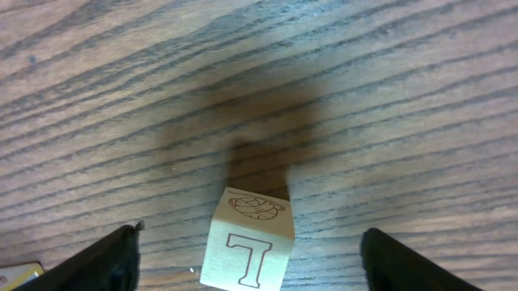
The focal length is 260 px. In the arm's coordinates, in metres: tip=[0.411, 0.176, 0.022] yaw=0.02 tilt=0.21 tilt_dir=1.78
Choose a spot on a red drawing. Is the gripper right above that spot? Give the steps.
Red drawing: at (260, 246)
Where the gripper would land: (256, 240)
Error right in the picture ≈ 0.001 m
Error up in the picture ≈ 0.001 m
Picture right, in the arm's axes = (cos(yaw), sin(yaw)) = (cos(0.02), sin(0.02)) = (1.000, 0.020)
Picture up, in the arm's axes = (-sin(yaw), cos(yaw)) = (-0.020, 1.000)
Move = error right * picture right + error up * picture up = 0.001 * (1.000, 0.020) + 0.001 * (-0.020, 1.000) = (0.001, 0.001) m
Goal = tip + move = (0.411, 0.176) + (0.001, 0.001) = (0.412, 0.177) m
Length of the move = sqrt(0.001^2 + 0.001^2) = 0.001 m
Lined up (within 0.02 m)? 0.001 < 0.02, so yes
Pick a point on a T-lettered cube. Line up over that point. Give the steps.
T-lettered cube: at (252, 233)
Where the gripper would land: (256, 240)
Error right in the picture ≈ -0.002 m
Error up in the picture ≈ 0.005 m
Picture right, in the arm's axes = (cos(yaw), sin(yaw)) = (cos(0.02), sin(0.02)) = (1.000, 0.020)
Picture up, in the arm's axes = (-sin(yaw), cos(yaw)) = (-0.020, 1.000)
Move = error right * picture right + error up * picture up = -0.002 * (1.000, 0.020) + 0.005 * (-0.020, 1.000) = (-0.002, 0.005) m
Goal = tip + move = (0.411, 0.176) + (-0.002, 0.005) = (0.409, 0.181) m
Length of the move = sqrt((-0.002)^2 + 0.005^2) = 0.005 m
Lined up already (within 0.02 m)? 0.005 < 0.02, so yes
